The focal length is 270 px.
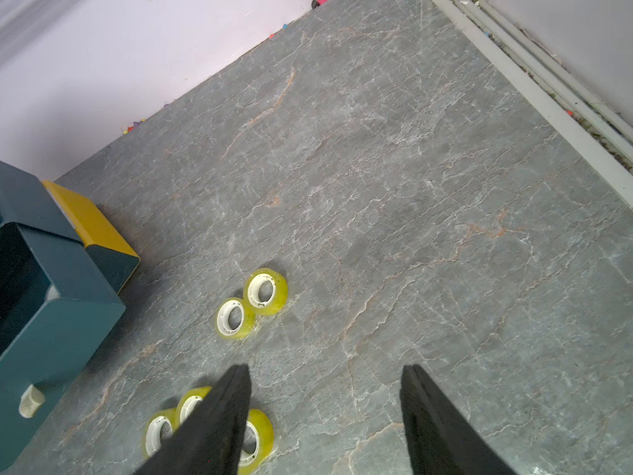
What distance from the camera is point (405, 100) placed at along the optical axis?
13.37 inches

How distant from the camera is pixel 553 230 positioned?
0.243 meters

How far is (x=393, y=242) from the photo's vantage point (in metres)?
0.288

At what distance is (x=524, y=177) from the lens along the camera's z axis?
0.265m

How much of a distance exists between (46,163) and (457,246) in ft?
2.469

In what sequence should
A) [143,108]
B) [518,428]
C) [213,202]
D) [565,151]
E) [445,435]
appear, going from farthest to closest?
[143,108], [213,202], [565,151], [518,428], [445,435]

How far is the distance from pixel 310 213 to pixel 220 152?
19.5 cm

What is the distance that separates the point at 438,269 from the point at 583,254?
120 mm

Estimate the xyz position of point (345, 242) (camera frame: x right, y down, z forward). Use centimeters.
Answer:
(3.4, 0.5, 30.6)

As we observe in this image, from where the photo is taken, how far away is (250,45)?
48.6 cm

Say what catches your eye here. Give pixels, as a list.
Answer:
- yellow panel [92, 222]

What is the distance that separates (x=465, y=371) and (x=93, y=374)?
451mm

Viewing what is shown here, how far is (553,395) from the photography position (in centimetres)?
20.9

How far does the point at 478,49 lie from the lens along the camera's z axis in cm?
32.9

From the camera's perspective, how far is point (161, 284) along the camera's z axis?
376mm

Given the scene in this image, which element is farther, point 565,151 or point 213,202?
point 213,202

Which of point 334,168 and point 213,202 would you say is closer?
point 334,168

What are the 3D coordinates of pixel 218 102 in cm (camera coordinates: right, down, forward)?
(-16.9, -21.9, 46.1)
